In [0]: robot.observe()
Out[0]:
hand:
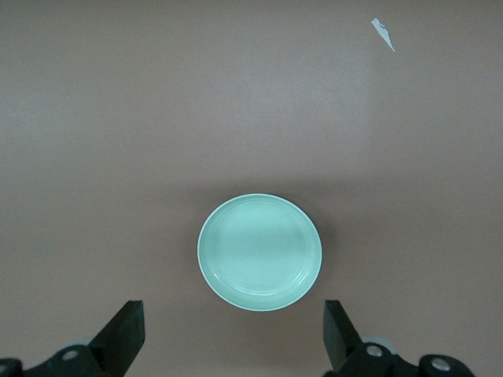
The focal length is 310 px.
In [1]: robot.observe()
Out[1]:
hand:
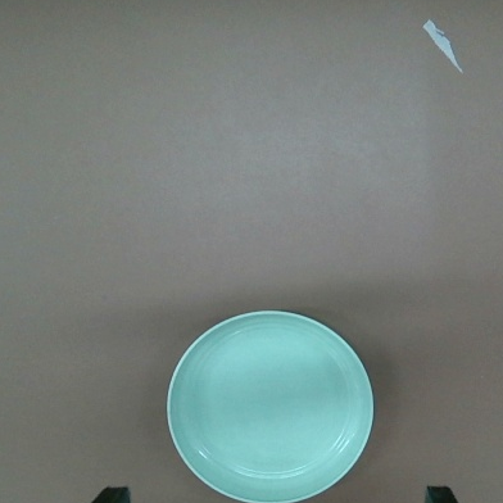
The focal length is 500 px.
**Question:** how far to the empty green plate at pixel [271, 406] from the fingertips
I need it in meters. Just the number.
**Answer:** 0.335

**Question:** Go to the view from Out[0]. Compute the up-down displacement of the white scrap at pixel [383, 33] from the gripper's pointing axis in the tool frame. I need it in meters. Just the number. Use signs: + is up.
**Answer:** 0.265

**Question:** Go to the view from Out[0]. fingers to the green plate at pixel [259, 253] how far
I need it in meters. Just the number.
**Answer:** 0.340

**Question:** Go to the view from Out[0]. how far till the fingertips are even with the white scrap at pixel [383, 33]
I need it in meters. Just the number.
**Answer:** 0.293

